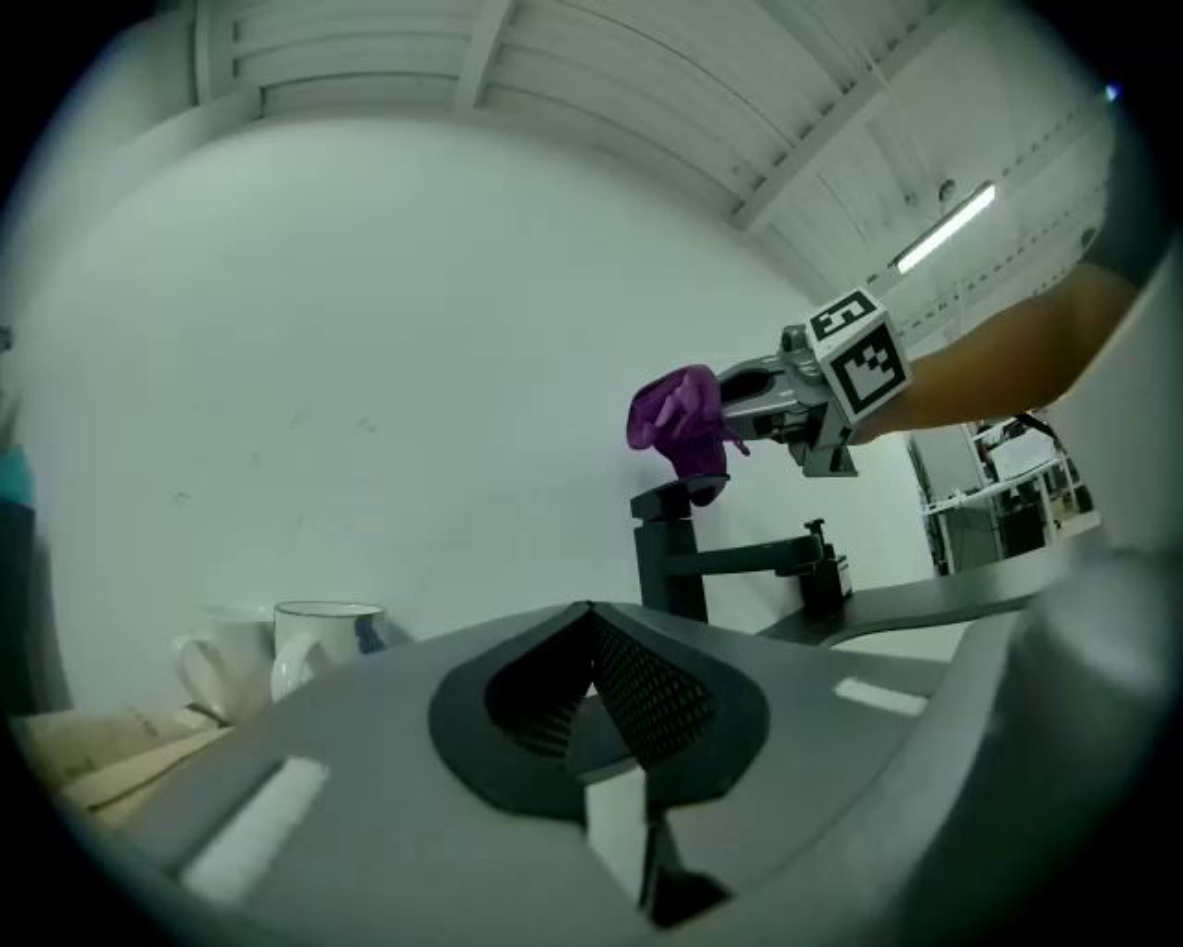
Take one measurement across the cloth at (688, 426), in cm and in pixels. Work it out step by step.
True size ≈ 7.8 cm
Edges: (641, 448), (722, 412)
Apparent size = √((722 - 641)² + (448 - 412)²) = 89 px
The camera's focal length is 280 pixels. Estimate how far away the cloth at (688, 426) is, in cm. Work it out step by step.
Depth = focal length · true size / apparent size = 280 · 7.8 / 89 = 24.5 cm
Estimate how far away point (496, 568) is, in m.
0.233
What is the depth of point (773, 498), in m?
0.438
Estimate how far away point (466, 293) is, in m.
0.318
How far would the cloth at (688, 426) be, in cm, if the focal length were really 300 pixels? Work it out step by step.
Depth = focal length · true size / apparent size = 300 · 7.8 / 89 = 26.3 cm
